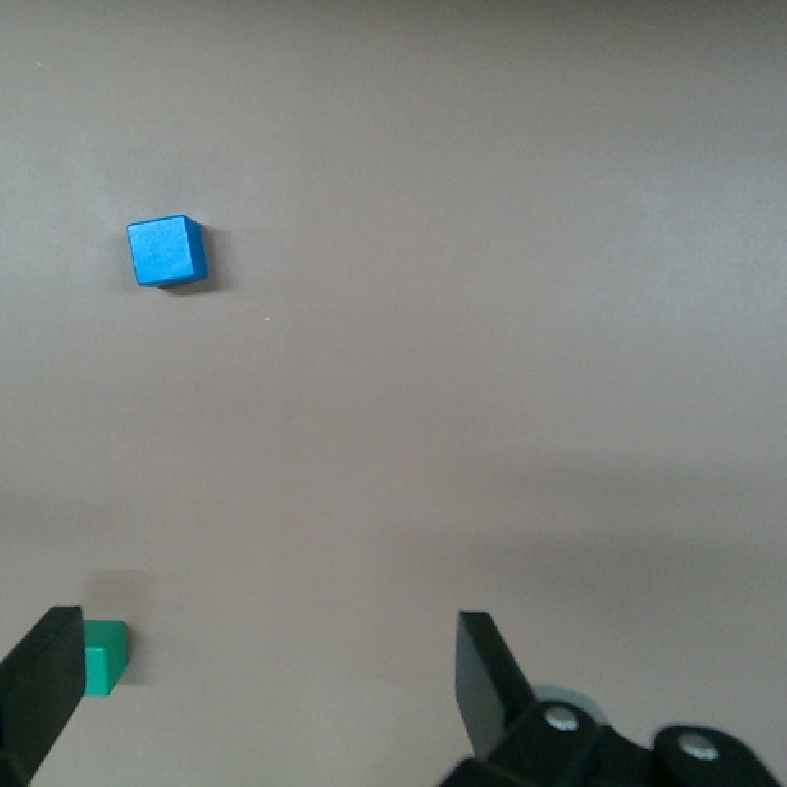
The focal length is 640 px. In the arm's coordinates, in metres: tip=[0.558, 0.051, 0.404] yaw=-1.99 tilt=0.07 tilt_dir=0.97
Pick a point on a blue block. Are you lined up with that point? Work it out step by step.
Blue block: at (168, 246)
Spot straight below the gripper: (332, 415)
Error right in the picture ≈ -0.128 m
Error up in the picture ≈ 0.145 m
Picture right, in the arm's axes = (cos(yaw), sin(yaw)) = (cos(-1.99), sin(-1.99)) = (-0.407, -0.913)
Picture up, in the arm's axes = (-sin(yaw), cos(yaw)) = (0.913, -0.407)
Move = error right × picture right + error up × picture up = -0.128 × (-0.407, -0.913) + 0.145 × (0.913, -0.407) = (0.184, 0.058) m
New position = tip + move = (0.558, 0.051) + (0.184, 0.058) = (0.742, 0.109) m
Distance to move = √(0.184² + 0.058²) = 0.193 m
Lined up (within 0.02 m)? 0.193 ≥ 0.02, so no
